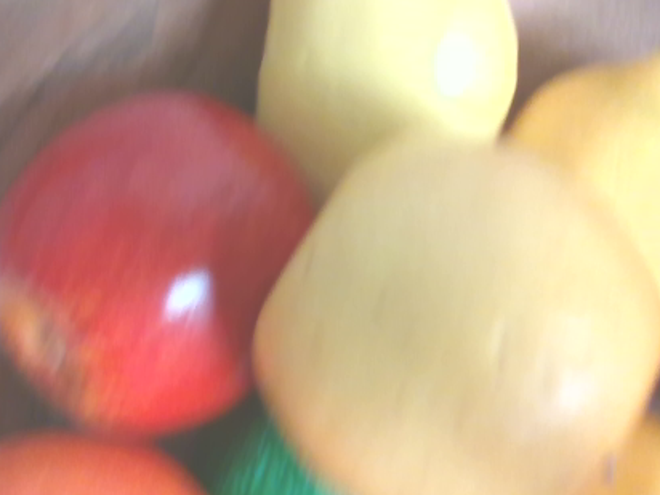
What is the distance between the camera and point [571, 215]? 7.0 inches
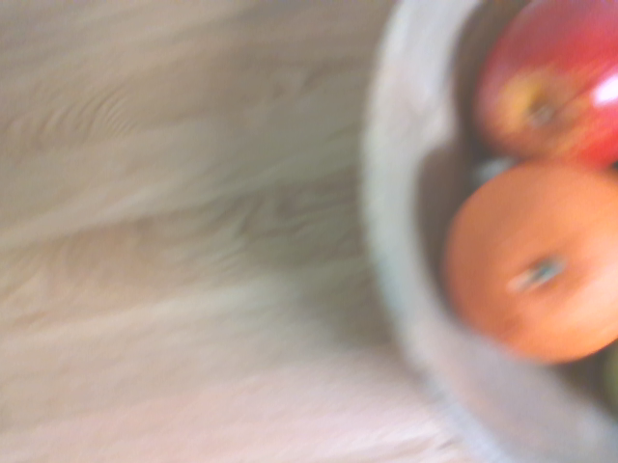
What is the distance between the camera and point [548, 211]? 8.1 inches
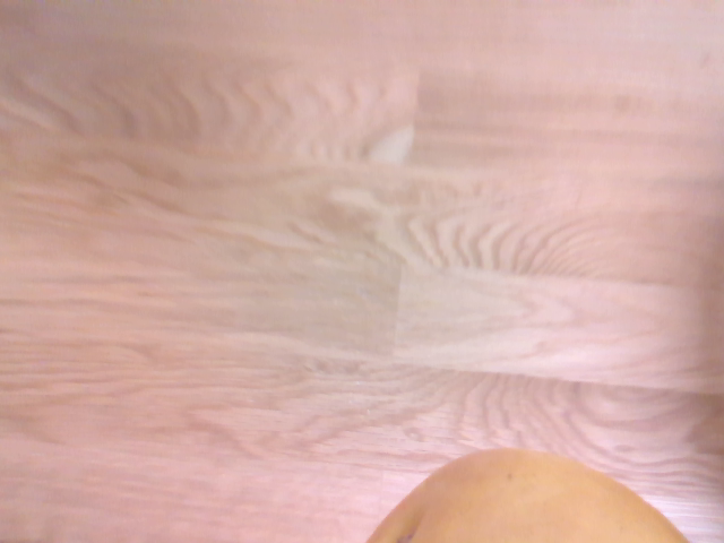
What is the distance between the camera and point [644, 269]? 13.2 inches
